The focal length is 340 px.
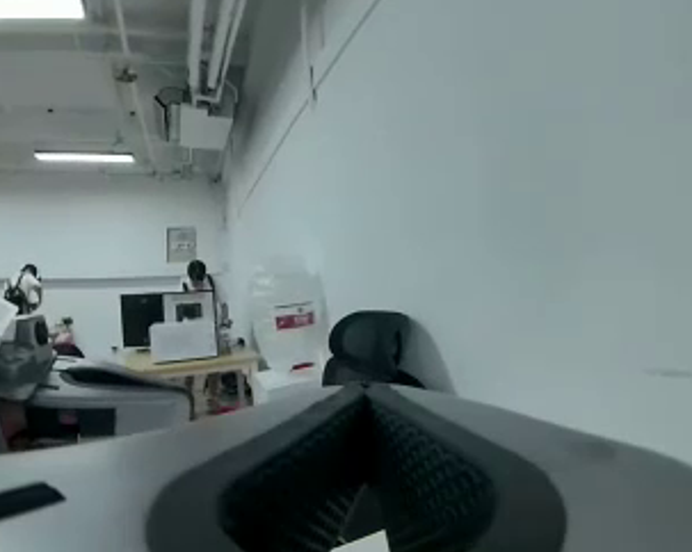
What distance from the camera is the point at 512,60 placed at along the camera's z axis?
54.8cm

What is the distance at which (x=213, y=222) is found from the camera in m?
6.207

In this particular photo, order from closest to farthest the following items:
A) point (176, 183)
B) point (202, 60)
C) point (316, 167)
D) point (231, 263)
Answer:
point (316, 167)
point (202, 60)
point (231, 263)
point (176, 183)

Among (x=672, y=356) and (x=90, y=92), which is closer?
(x=672, y=356)

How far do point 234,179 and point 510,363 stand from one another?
14.796 ft

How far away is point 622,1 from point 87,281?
6.896 m

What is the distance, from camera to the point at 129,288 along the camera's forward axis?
556.6 cm

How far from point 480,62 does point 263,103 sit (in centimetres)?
244.3

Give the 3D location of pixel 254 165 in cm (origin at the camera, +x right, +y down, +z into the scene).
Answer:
(-86.3, -101.7, 306.9)

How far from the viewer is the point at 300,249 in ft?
6.179

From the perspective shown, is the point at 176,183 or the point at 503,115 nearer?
the point at 503,115

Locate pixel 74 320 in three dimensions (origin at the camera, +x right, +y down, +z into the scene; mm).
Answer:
(-4633, 884, 5174)

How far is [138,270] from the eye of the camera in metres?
5.617

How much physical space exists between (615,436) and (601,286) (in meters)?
0.249

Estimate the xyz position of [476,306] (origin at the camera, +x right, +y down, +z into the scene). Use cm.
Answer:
(28.3, 7.2, 72.9)

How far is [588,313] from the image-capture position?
0.493 m

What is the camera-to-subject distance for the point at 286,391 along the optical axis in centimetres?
149.1

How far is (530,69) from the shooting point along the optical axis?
20.28 inches

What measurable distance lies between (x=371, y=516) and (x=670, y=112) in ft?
3.595

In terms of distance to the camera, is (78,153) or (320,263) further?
(78,153)

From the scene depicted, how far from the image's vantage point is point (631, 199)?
0.404 m

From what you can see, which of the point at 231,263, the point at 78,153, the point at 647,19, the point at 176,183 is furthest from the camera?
the point at 176,183

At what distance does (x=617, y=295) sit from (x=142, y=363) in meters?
2.879
